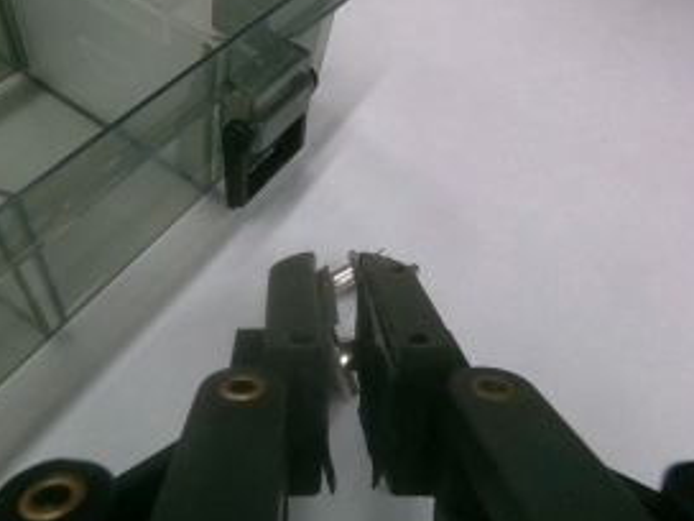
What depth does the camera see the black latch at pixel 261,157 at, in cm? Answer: 11.9 cm.
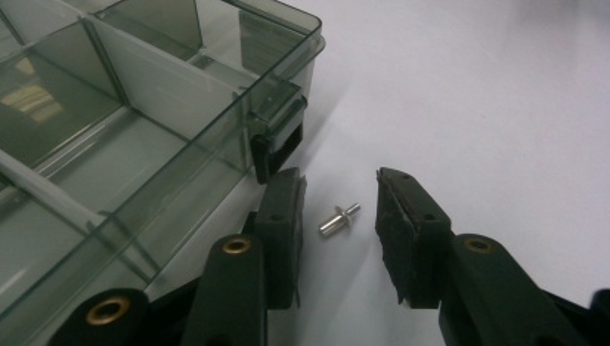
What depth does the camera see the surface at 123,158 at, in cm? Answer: 12.2 cm.
